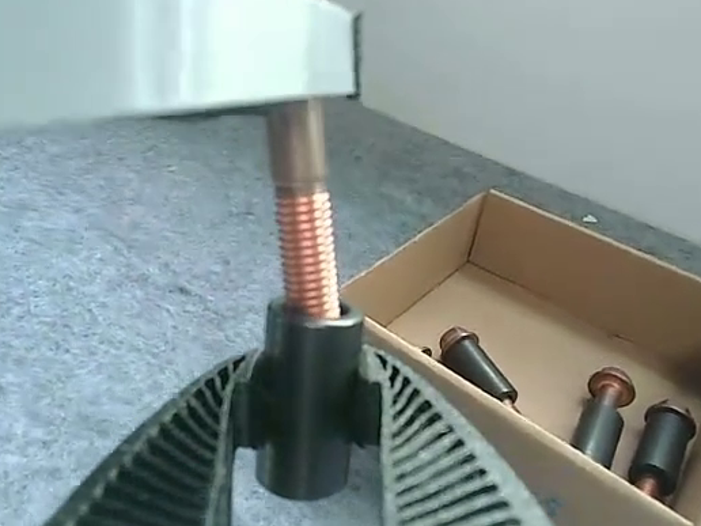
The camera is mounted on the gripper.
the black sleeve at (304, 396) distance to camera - 4.3 in
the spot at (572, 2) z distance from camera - 16.9 in
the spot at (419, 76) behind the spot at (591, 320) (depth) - 7.5 in
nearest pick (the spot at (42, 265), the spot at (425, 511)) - The spot at (425, 511)
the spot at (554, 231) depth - 13.4 in
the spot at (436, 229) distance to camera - 12.7 in
